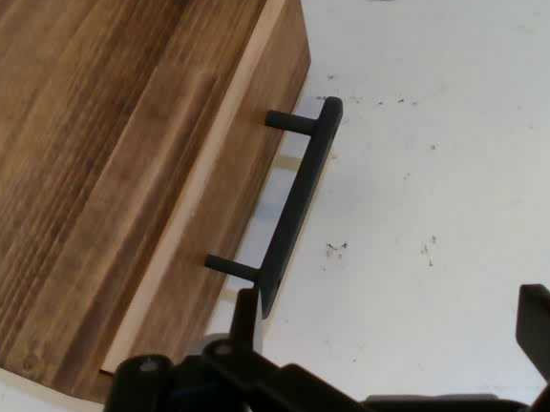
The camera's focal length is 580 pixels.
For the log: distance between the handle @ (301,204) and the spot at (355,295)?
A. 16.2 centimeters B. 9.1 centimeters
B
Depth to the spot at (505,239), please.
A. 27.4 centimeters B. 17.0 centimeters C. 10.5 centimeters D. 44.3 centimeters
D
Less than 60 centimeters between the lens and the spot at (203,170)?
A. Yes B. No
A
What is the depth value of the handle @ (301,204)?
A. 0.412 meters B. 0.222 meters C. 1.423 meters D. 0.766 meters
A
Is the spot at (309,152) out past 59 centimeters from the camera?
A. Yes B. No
B
